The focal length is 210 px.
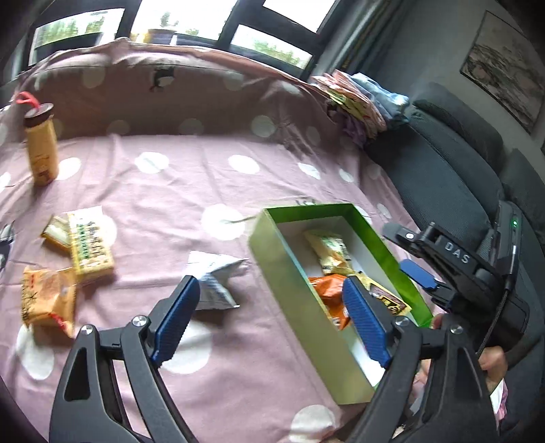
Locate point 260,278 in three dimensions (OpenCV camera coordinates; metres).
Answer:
(-0.017, 0.075, 0.274)

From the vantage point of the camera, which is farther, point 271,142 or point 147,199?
point 271,142

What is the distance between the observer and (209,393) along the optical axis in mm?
147

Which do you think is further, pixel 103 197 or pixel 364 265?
pixel 364 265

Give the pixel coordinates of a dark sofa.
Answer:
[453,167]

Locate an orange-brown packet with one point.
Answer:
(48,300)

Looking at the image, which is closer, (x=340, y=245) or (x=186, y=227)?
(x=186, y=227)

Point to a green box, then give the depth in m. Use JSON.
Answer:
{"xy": [286, 269], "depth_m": 0.235}

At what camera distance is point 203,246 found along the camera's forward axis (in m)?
0.273

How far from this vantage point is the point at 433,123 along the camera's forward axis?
0.710 metres

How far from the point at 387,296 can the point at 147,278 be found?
0.343m

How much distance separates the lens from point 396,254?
0.486m

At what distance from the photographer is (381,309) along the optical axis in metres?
0.086

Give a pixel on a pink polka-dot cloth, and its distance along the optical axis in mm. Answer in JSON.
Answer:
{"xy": [191, 177], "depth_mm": 352}

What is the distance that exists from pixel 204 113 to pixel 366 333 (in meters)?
0.574

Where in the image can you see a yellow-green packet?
(90, 245)

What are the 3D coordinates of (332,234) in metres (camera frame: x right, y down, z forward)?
(0.105, 0.021, 0.358)

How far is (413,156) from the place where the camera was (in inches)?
27.86

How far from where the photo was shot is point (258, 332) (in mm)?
218

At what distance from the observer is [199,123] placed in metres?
0.483

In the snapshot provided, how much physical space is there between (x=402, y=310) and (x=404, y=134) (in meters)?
0.825

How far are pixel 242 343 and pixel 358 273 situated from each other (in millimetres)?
247

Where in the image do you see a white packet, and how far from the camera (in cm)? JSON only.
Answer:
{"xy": [215, 283], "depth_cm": 19.7}
